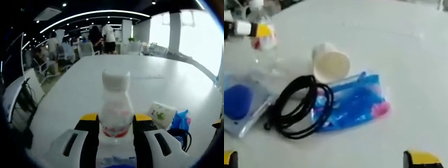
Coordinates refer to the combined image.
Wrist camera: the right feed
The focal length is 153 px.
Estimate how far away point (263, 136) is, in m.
0.230
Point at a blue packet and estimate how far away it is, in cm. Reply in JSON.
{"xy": [356, 100], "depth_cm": 23.7}
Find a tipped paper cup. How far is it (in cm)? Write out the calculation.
Pixel: (330, 63)
Endpoints: (311, 63), (349, 63)
Size in the image = 349 - 311 = 38 px
Physical size: about 7.2 cm
Depth = focal length * physical size / size in the image = 153 * 7.2 / 38 = 29.0 cm
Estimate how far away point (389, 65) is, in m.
0.320
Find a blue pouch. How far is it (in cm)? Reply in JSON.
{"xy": [237, 103], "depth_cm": 27.8}
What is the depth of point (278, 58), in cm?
40.3
